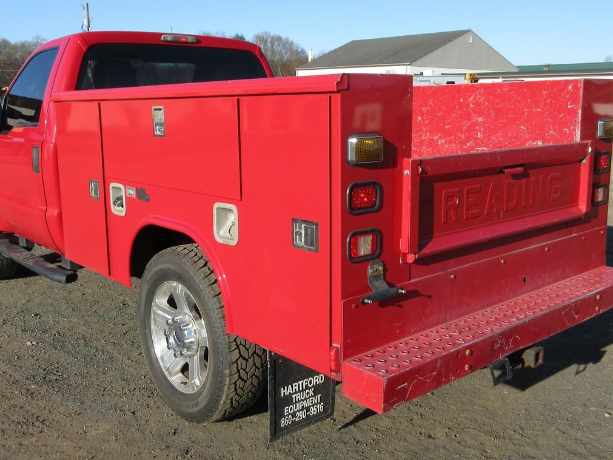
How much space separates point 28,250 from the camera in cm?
595

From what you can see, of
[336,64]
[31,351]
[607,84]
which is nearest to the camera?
[607,84]

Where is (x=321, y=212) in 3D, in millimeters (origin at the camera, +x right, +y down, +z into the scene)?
(57, -71, 2631)

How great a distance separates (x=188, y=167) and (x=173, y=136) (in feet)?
0.62

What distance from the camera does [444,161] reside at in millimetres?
2929

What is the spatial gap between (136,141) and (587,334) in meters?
3.64

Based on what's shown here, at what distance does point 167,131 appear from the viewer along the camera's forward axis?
3407 mm

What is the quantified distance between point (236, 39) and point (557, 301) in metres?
3.52

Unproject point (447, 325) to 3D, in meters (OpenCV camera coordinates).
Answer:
(0.67, 0.45, 3.19)

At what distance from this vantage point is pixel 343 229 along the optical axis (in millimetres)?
2608

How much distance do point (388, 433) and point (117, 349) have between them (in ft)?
7.13

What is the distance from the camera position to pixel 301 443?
11.7ft

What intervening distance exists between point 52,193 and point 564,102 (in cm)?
341

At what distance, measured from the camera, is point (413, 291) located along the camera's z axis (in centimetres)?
298

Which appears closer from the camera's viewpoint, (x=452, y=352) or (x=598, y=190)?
(x=452, y=352)

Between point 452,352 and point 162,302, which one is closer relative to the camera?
point 452,352

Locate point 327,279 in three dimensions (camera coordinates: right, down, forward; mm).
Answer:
(81, 196, 2657)

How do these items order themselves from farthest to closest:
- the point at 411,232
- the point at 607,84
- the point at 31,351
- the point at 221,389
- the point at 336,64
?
the point at 336,64, the point at 31,351, the point at 607,84, the point at 221,389, the point at 411,232

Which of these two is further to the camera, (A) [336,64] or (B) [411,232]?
(A) [336,64]

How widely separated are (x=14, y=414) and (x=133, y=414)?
703 millimetres

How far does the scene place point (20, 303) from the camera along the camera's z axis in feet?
19.3

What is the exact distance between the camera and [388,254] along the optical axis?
282 cm

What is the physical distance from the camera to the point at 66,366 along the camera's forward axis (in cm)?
455
